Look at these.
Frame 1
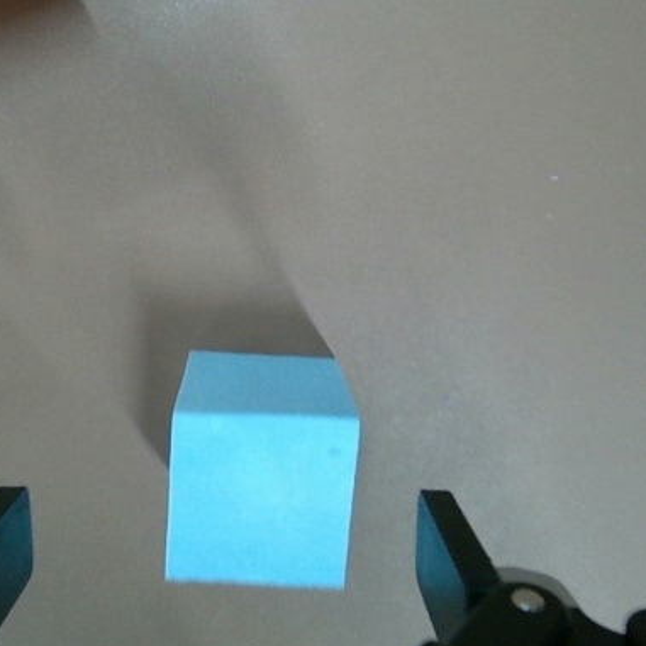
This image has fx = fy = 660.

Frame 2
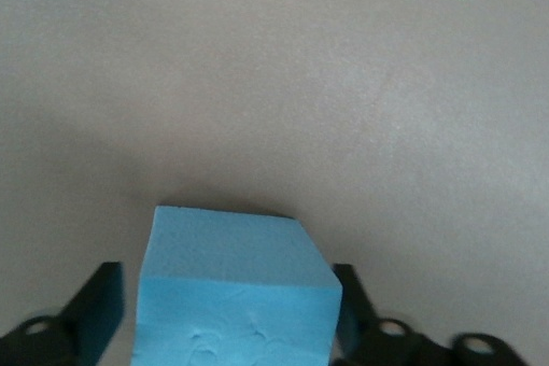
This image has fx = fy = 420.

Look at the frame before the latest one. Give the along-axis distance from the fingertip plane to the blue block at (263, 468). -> 47 millimetres
